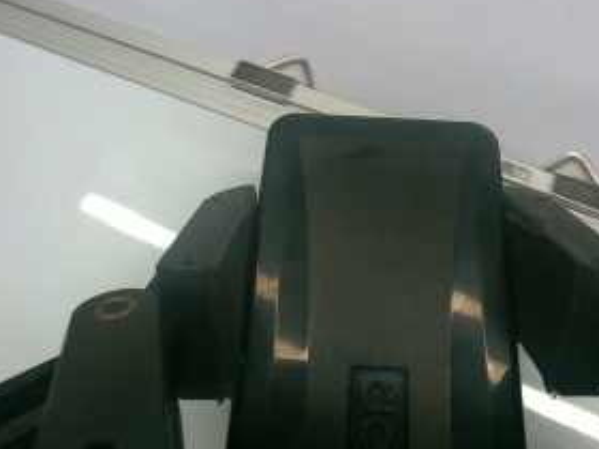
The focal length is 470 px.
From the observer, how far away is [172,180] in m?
0.129

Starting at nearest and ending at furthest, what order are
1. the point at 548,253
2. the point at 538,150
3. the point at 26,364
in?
1. the point at 548,253
2. the point at 26,364
3. the point at 538,150

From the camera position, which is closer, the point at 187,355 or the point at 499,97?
the point at 187,355

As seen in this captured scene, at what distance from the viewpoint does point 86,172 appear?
131 mm

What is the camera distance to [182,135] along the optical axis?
134mm

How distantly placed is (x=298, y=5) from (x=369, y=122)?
0.280ft

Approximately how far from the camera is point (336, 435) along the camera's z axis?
7.2cm

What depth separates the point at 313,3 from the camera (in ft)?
0.531

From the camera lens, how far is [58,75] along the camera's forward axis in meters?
0.144

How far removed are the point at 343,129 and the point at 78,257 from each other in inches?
2.92

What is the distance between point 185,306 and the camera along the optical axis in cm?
7.2

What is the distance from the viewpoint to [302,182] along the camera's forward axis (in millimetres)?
93

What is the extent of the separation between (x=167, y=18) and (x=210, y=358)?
0.129 m

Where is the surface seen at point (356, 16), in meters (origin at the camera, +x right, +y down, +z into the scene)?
(0.020, -0.072, 0.159)

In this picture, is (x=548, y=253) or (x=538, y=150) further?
(x=538, y=150)

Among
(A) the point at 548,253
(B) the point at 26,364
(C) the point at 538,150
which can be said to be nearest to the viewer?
(A) the point at 548,253

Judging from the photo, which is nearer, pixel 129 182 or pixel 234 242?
pixel 234 242

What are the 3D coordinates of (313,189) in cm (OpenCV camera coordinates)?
(0.3, -0.7, 9.2)

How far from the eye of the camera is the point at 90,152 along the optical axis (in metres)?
0.133

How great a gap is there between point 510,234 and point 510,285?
0.010 metres

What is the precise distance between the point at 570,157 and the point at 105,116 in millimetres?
137

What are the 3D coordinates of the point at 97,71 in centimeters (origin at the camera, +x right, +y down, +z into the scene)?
(-6.0, -4.6, 14.4)

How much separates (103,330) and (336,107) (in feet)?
0.293
